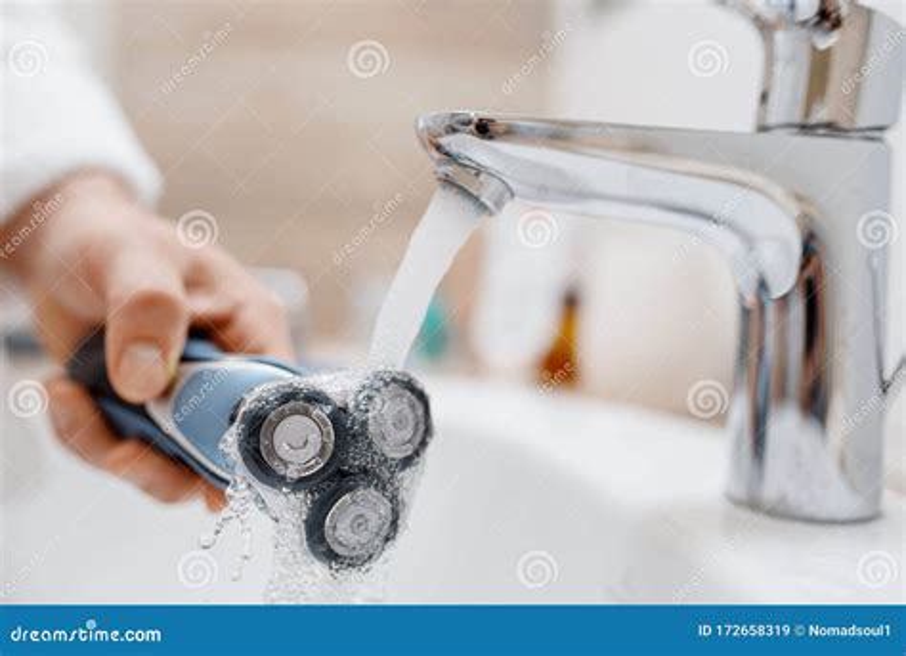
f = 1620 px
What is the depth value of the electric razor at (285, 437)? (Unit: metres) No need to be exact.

approximately 0.49 m

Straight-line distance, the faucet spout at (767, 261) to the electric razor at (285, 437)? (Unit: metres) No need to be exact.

approximately 0.19 m

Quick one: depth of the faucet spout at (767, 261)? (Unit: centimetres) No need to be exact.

approximately 56 cm

